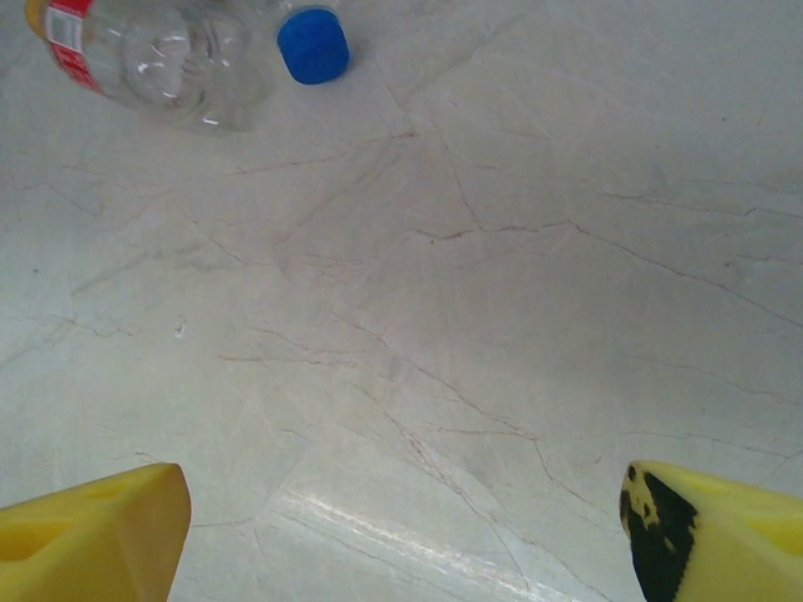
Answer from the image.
1. Sweeping a vertical line from the image's left edge toward its right, would it reach the red-labelled bottle at pixel x=151, y=50 before the blue cap at pixel x=314, y=44? Format: JSON
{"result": "yes"}
2. If the box drawn around the blue cap at pixel x=314, y=44 is expanded until it covers the red-labelled bottle at pixel x=151, y=50 too, which vertical edge of the box stays where it was, the right or left one? Format: JSON
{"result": "right"}
